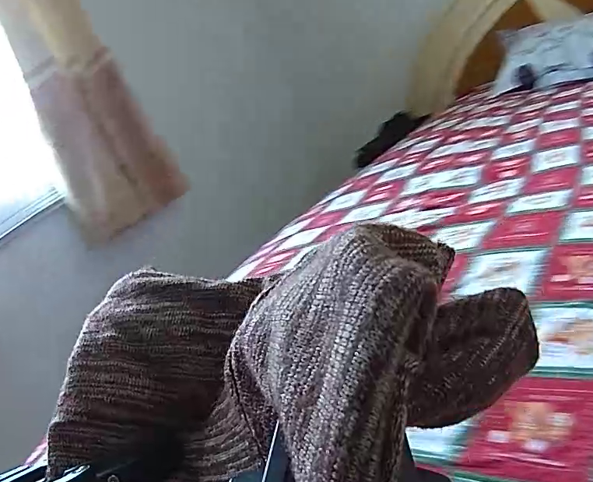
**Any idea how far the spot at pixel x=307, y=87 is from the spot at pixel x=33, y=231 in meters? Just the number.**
1.37

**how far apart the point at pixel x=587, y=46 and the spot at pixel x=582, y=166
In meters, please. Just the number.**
0.80

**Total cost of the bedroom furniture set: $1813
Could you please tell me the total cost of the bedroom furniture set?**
The total cost of the bedroom furniture set is $1813.

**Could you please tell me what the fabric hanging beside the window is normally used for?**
A curtain is normally used to block light and give privacy at a window.

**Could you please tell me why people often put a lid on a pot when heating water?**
A lid keeps heat in, so the water boils sooner.

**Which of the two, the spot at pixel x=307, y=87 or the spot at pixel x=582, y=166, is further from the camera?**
spot at pixel x=307, y=87

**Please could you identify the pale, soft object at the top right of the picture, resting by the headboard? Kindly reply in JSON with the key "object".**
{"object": "pillow"}

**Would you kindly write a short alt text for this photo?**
A brown knitted item is held up in front of a bed in a room with grey walls.

